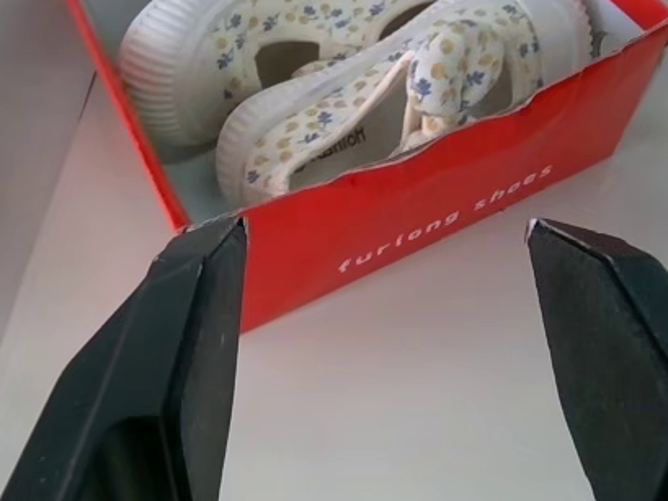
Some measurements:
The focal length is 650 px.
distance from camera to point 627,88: 23.8 centimetres
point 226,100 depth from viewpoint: 26.0 centimetres
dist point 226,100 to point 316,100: 4.6 centimetres
